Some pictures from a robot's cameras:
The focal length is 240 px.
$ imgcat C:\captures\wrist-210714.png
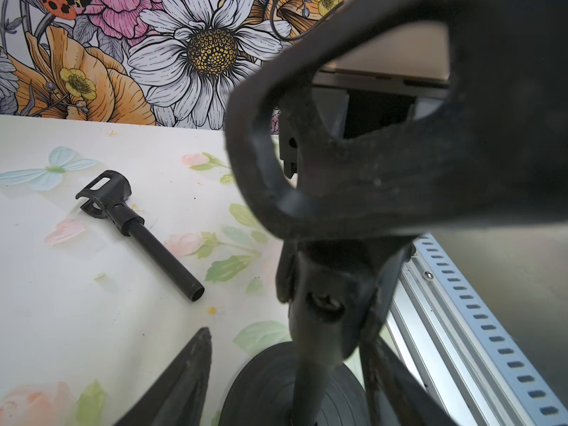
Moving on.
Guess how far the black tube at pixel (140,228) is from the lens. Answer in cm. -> around 27.2 cm
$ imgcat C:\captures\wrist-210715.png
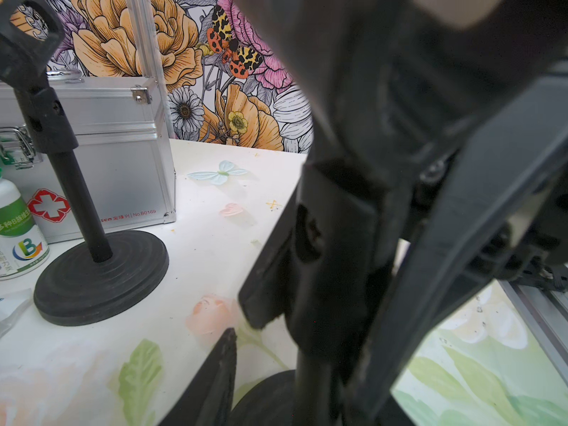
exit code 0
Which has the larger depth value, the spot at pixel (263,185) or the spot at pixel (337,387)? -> the spot at pixel (263,185)
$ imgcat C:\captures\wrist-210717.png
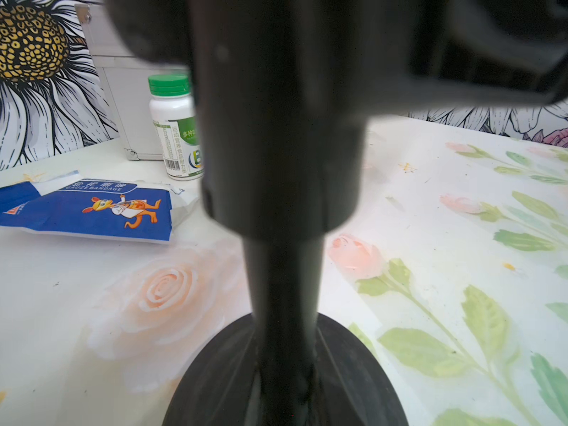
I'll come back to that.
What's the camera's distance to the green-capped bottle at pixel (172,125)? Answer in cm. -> around 26.3 cm
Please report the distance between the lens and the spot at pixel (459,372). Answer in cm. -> around 14.0 cm
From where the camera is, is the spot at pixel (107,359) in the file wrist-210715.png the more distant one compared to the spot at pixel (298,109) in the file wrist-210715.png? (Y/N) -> N
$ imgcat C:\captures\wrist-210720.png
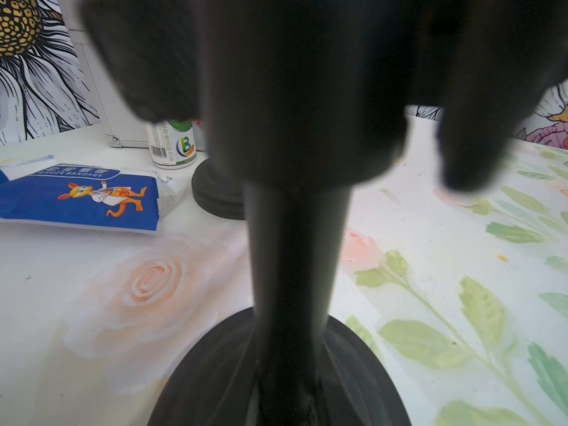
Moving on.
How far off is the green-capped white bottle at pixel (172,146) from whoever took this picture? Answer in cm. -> around 27.2 cm
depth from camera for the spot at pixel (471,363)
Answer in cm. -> around 13.9 cm
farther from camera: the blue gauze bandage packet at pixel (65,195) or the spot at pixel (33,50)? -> the spot at pixel (33,50)
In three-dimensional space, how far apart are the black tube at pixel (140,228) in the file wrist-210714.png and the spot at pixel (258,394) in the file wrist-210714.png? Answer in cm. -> around 20.0 cm
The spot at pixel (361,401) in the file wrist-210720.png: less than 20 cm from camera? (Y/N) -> Y
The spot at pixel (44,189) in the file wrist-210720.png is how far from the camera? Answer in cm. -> around 18.4 cm
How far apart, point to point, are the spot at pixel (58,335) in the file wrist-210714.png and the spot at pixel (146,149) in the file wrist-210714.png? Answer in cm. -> around 31.2 cm
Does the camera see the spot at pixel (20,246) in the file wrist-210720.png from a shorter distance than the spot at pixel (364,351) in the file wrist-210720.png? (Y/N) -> N
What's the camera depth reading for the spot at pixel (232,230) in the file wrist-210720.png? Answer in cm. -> around 21.2 cm
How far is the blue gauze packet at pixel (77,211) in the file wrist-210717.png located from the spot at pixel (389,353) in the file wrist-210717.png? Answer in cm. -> around 25.2 cm
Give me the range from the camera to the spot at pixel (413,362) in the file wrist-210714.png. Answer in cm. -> around 22.0 cm
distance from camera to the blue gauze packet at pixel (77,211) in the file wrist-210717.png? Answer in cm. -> around 19.8 cm
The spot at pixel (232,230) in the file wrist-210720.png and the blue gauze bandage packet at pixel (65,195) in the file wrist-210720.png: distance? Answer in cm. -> around 12.5 cm
